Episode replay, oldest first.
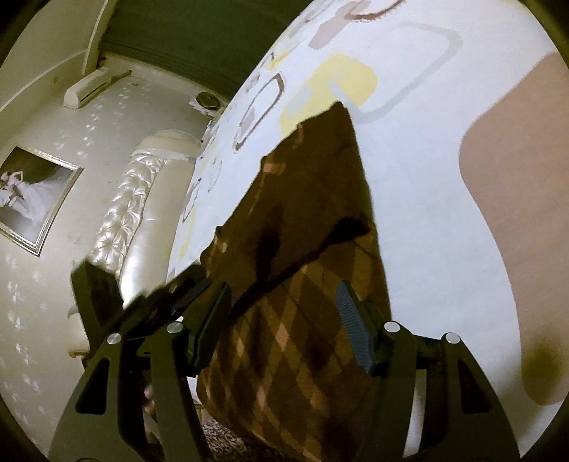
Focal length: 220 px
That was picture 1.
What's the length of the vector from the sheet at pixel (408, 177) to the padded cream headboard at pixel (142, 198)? 1522 mm
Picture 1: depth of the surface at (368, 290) 131 mm
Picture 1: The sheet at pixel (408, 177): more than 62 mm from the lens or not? Yep
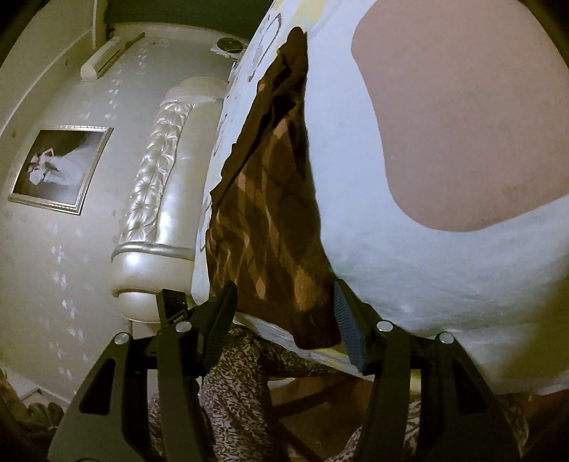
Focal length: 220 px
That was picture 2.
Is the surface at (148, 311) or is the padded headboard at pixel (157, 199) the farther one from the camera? The padded headboard at pixel (157, 199)
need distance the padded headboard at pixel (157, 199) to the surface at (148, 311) 680 mm
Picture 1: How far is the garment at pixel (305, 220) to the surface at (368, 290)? 93 mm
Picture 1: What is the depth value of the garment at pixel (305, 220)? 204 mm
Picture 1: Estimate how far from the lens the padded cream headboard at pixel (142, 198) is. 1233 mm
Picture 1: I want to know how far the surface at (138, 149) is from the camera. 1439 mm
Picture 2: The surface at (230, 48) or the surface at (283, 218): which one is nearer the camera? The surface at (283, 218)
